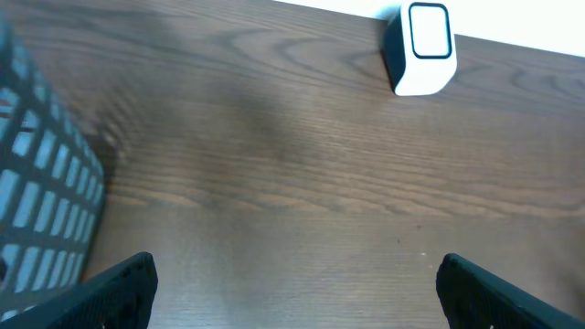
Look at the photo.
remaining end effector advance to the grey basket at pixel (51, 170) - 4.0 inches
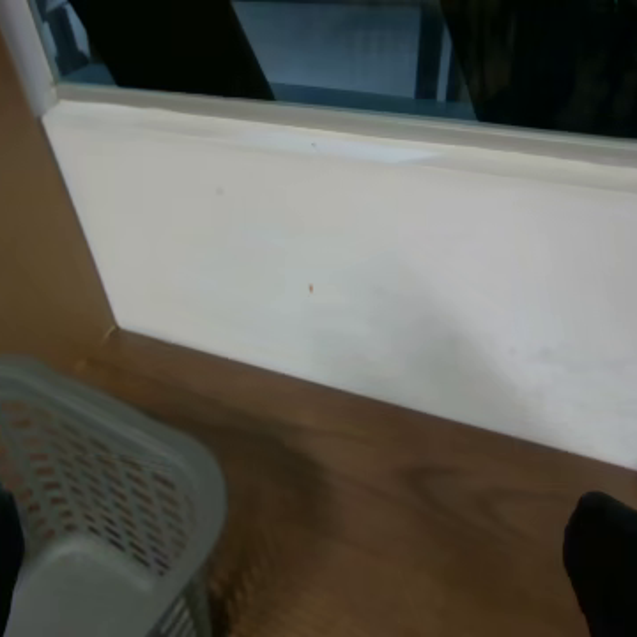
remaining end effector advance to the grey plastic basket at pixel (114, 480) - 12.6 inches
